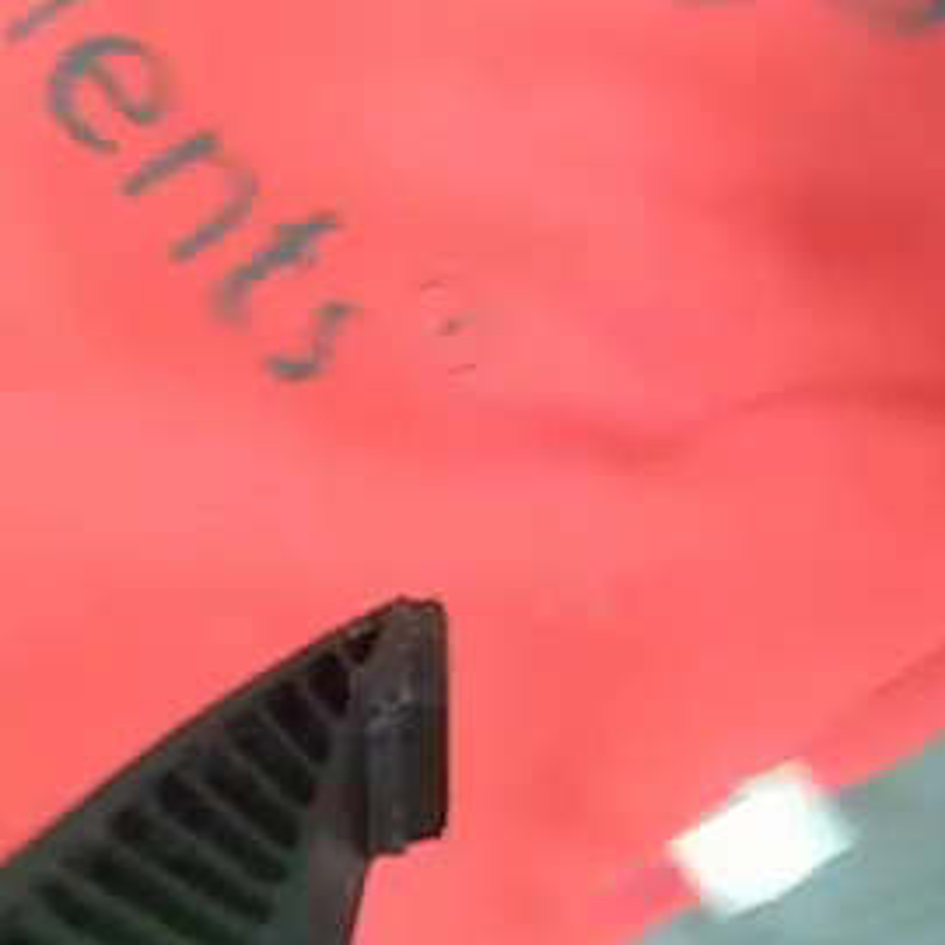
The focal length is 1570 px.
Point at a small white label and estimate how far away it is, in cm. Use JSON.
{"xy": [761, 845], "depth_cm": 21.9}
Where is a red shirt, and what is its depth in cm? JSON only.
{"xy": [397, 253], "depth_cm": 19.6}
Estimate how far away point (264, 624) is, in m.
0.21
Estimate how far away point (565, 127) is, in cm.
19.3
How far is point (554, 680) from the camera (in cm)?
21.2
